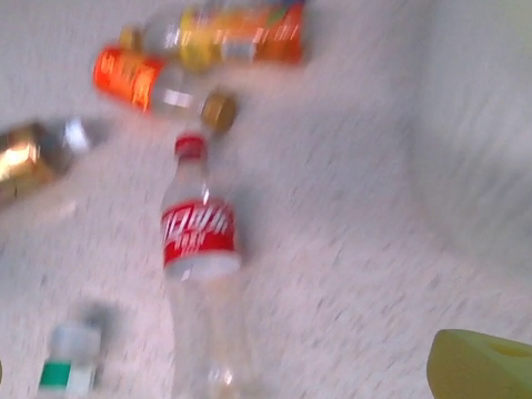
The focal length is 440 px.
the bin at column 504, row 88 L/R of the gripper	right
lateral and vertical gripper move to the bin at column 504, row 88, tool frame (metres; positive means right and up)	(0.129, 0.029)
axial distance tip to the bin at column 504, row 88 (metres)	0.121
